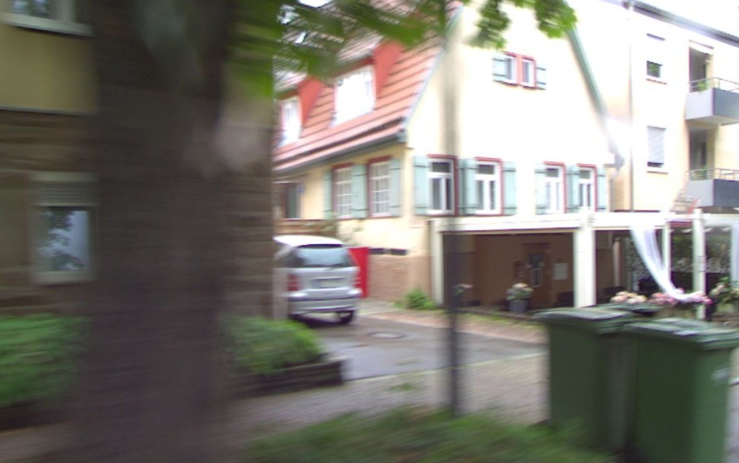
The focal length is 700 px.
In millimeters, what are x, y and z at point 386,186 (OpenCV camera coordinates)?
(402, -1088, 17490)

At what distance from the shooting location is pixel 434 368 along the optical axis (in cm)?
871

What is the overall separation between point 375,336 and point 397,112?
22.6 ft

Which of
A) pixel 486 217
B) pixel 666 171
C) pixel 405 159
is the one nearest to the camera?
pixel 486 217

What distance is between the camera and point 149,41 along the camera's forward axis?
8.48 ft

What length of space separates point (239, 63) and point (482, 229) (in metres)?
12.5

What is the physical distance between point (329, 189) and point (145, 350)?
12.6 meters

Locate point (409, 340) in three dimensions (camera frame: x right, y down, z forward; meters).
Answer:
(0.62, 1.64, 10.84)

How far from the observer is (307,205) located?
64.7 ft

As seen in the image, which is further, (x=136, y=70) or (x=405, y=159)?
(x=405, y=159)

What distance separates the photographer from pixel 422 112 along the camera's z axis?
16429 mm

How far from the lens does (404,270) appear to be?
15946mm

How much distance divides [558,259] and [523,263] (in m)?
1.43

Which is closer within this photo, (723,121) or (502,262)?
(502,262)

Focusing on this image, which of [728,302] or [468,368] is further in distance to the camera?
[728,302]

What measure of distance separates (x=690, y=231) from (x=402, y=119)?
890 cm

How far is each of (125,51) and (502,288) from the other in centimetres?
1535

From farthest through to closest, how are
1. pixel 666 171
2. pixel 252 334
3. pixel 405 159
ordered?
pixel 666 171 > pixel 405 159 > pixel 252 334

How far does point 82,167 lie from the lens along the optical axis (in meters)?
7.64

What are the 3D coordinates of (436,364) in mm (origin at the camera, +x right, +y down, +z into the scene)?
(854, 1643, 8919)

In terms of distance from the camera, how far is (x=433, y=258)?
16306 mm

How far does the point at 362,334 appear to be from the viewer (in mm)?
11290

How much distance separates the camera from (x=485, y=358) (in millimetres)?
9577
